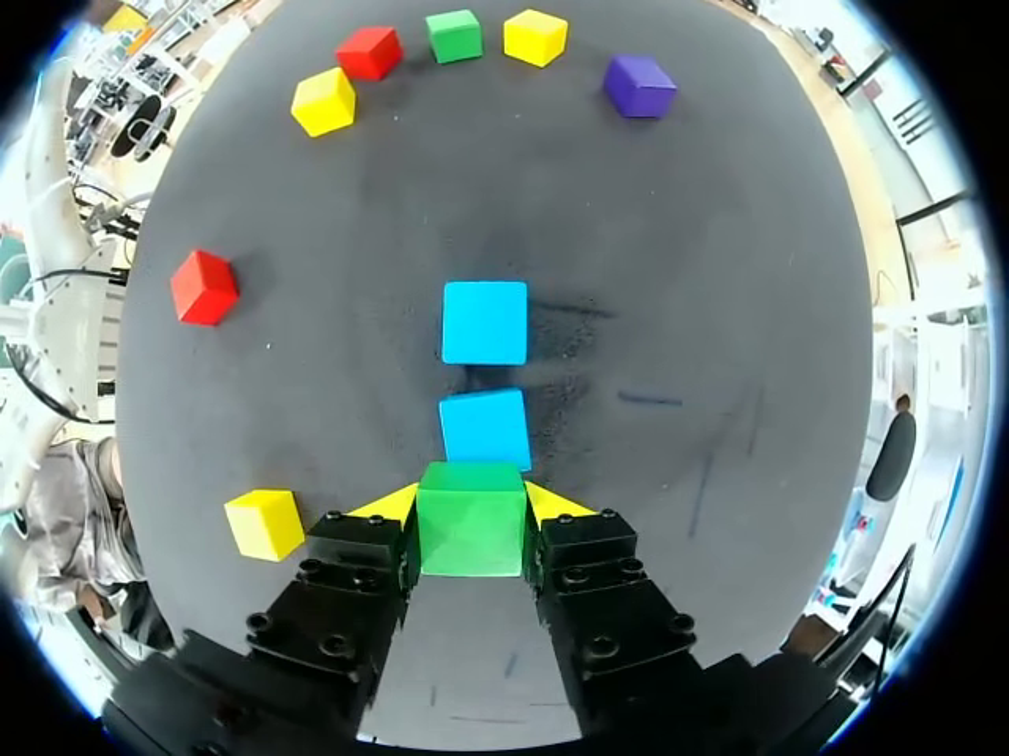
- For a 7 cm opening, is the blue cube located at <484, 318> narrow enough?
- yes
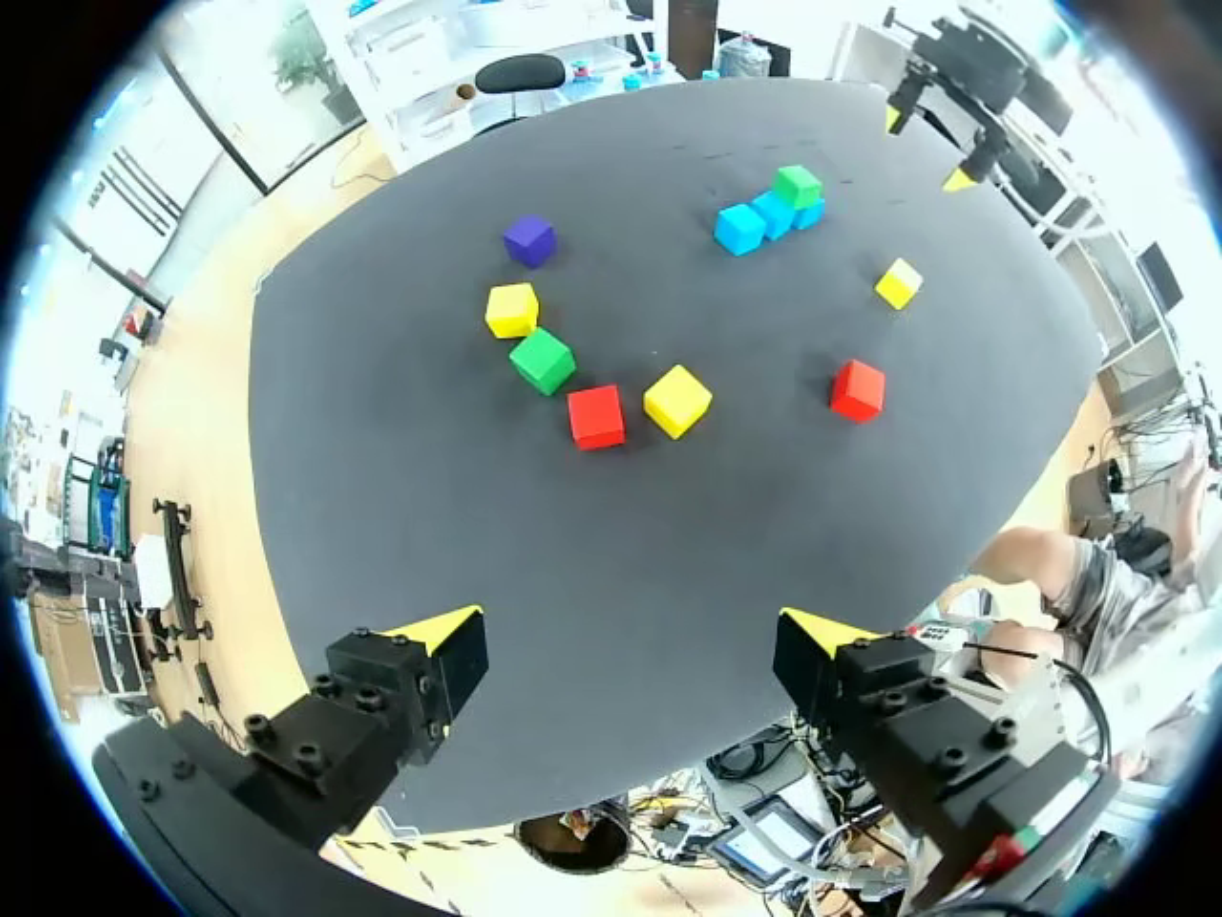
- For a 2 cm opening, is the yellow cube located at <676, 400> narrow enough?
- no
